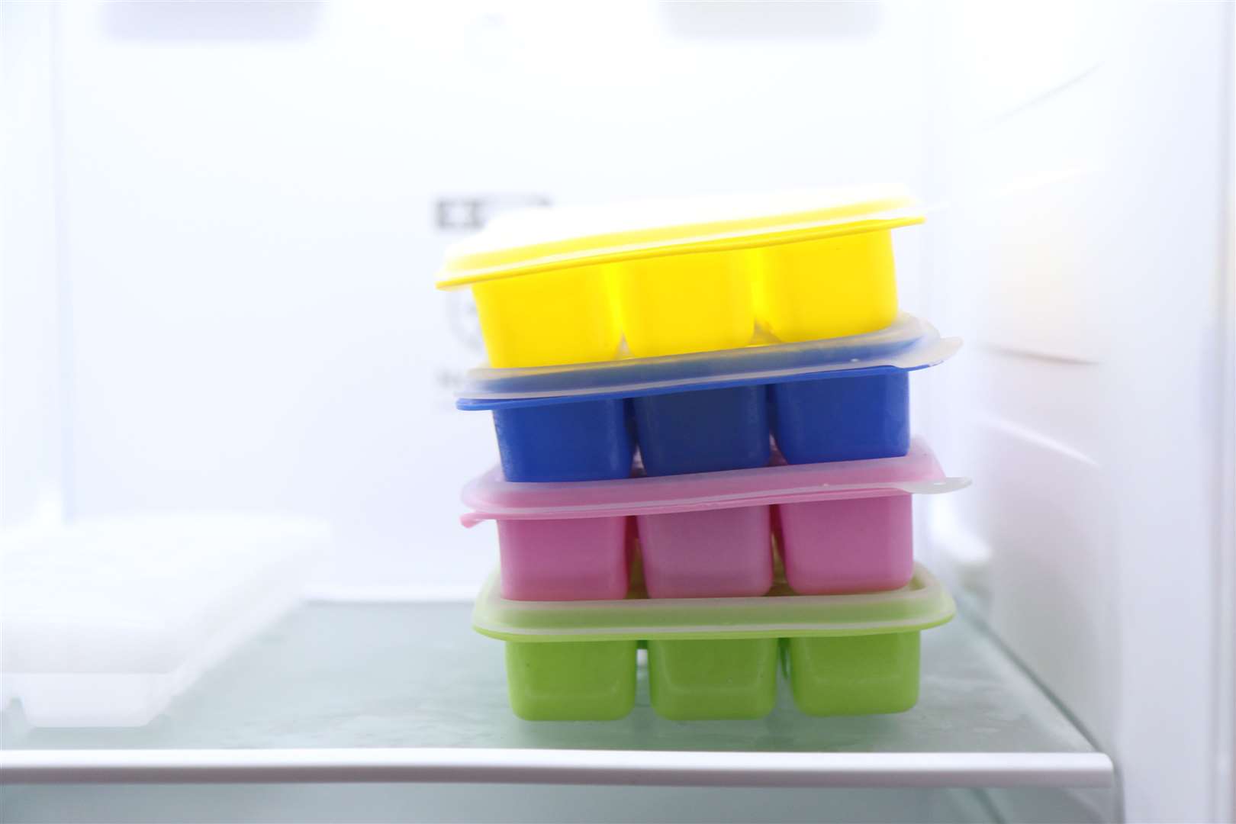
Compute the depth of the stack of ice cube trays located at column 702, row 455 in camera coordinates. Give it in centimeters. The stack of ice cube trays located at column 702, row 455 lies at roughly 40.6 cm from the camera.
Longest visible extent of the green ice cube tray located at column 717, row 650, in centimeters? Judging from the image, the green ice cube tray located at column 717, row 650 is about 12.7 cm long.
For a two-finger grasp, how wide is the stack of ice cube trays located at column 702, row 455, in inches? The estimated width of the stack of ice cube trays located at column 702, row 455 is 5.4 in.
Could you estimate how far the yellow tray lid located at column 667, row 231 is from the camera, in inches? The camera is separated from the yellow tray lid located at column 667, row 231 by 15.1 in.
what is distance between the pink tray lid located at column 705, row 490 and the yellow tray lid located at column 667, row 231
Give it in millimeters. The distance of the pink tray lid located at column 705, row 490 from the yellow tray lid located at column 667, row 231 is about 68 mm.
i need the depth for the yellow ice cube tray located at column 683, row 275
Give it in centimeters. The estimated depth of the yellow ice cube tray located at column 683, row 275 from the camera is 39.4 cm.
